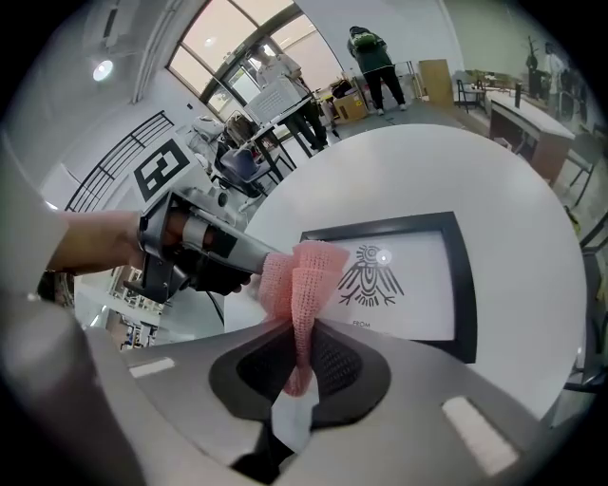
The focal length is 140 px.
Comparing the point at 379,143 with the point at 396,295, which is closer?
the point at 396,295

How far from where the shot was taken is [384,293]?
0.378 ft

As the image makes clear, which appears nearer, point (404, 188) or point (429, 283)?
point (429, 283)

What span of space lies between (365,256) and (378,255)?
13 mm

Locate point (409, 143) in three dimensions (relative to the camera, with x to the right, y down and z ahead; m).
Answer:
(0.173, -0.169, 0.174)

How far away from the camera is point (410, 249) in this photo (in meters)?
0.12

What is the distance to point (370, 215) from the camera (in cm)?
15.9

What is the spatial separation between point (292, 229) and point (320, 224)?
0.05 metres

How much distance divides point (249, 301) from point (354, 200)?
0.676ft

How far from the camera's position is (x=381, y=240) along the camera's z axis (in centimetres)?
13.8

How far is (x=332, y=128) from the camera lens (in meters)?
2.37

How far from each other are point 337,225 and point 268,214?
164mm

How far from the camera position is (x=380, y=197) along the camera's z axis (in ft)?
0.54

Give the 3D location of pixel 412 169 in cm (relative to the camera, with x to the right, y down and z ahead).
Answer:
(14.6, -10.4, 15.3)

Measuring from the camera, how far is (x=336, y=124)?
7.925ft

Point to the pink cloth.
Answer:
(305, 276)

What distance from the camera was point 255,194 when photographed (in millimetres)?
2290

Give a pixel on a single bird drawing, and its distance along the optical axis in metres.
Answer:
(371, 276), 0.128 metres

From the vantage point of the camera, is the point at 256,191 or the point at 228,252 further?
the point at 256,191
